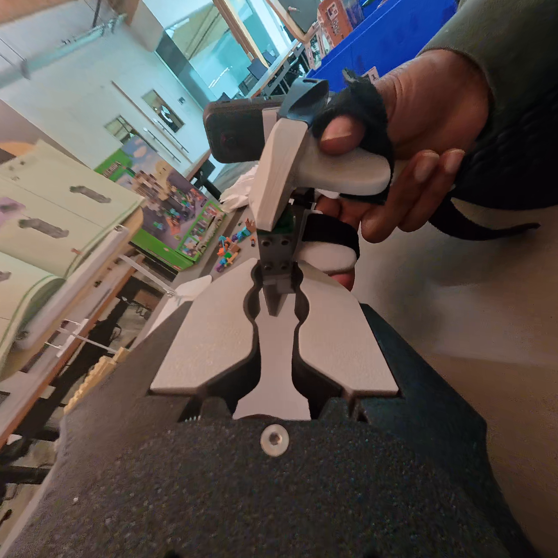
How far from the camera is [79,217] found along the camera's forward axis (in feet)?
1.210

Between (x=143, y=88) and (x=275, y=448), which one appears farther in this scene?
(x=143, y=88)

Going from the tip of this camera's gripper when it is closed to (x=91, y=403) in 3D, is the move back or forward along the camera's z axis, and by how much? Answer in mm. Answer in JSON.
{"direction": "back", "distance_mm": 85}

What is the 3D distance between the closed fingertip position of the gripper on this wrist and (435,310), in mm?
123

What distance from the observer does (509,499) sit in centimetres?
10.5

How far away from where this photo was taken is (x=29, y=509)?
38.7 centimetres

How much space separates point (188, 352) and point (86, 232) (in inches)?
16.09

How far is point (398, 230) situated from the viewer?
0.236 metres

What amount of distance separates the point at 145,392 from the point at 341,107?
0.421ft

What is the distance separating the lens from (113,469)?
0.044m

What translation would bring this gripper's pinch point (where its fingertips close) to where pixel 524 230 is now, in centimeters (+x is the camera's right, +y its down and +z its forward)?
(17.0, -2.4, 1.8)

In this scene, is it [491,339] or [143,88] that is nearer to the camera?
[491,339]

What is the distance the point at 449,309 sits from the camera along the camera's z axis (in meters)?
0.166

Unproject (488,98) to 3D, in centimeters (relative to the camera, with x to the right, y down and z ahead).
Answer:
(12.7, -10.9, 14.1)

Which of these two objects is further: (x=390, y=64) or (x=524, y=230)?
(x=390, y=64)

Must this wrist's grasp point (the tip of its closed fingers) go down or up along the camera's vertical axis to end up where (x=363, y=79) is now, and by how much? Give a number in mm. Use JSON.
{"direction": "up", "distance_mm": 84}

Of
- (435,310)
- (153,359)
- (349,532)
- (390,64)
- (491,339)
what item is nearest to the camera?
(349,532)

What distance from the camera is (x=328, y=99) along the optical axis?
13.4 cm

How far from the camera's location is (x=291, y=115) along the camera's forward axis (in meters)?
0.105

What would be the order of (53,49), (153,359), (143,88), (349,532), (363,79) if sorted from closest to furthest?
(349,532)
(153,359)
(363,79)
(53,49)
(143,88)

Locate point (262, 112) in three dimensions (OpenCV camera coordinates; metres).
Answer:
(-0.013, -0.128, 0.179)

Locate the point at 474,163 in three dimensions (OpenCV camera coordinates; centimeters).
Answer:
(16.5, -9.8, 19.8)

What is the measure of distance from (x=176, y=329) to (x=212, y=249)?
20.25 inches

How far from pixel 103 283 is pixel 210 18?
6.095 metres

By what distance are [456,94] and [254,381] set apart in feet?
0.628

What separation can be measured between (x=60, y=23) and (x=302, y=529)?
620.4cm

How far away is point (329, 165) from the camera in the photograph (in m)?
0.103
